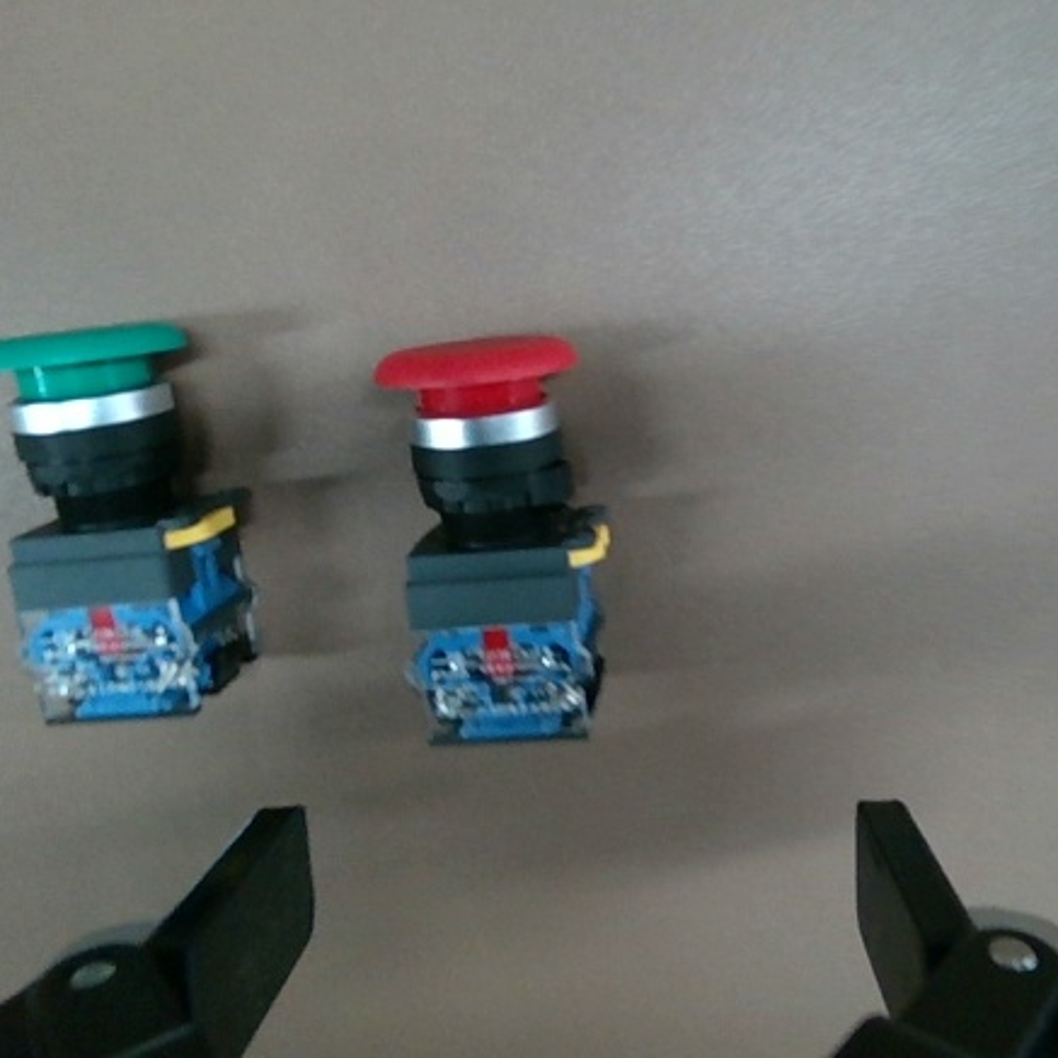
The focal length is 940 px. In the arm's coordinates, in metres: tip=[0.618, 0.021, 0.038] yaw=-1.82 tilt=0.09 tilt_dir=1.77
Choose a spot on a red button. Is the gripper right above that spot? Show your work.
Red button: pixel (487, 529)
Going straight down, the gripper lands at: (613, 707)
Error right in the picture ≈ -0.022 m
Error up in the picture ≈ 0.046 m
Picture right, in the arm's axes = (cos(yaw), sin(yaw)) = (cos(-1.82), sin(-1.82)) = (-0.247, -0.969)
Picture up, in the arm's axes = (-sin(yaw), cos(yaw)) = (0.969, -0.247)
Move = error right × picture right + error up × picture up = -0.022 × (-0.247, -0.969) + 0.046 × (0.969, -0.247) = (0.050, 0.010) m
Target = tip + move = (0.618, 0.021) + (0.050, 0.010) = (0.668, 0.031) m
Length of the move = √(0.050² + 0.010²) = 0.051 m
Lined up (within 0.02 m)? 0.051 ≥ 0.02, so no
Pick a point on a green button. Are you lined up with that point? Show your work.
Green button: pixel (105, 514)
Going straight down, the gripper lands at: (613, 707)
Error right in the picture ≈ -0.100 m
Error up in the picture ≈ 0.050 m
Picture right, in the arm's axes = (cos(yaw), sin(yaw)) = (cos(-1.82), sin(-1.82)) = (-0.247, -0.969)
Picture up, in the arm's axes = (-sin(yaw), cos(yaw)) = (0.969, -0.247)
Move = error right × picture right + error up × picture up = -0.100 × (-0.247, -0.969) + 0.050 × (0.969, -0.247) = (0.073, 0.085) m
Target = tip + move = (0.618, 0.021) + (0.073, 0.085) = (0.691, 0.106) m
Length of the move = √(0.073² + 0.085²) = 0.112 m
Lined up (within 0.02 m)? 0.112 ≥ 0.02, so no
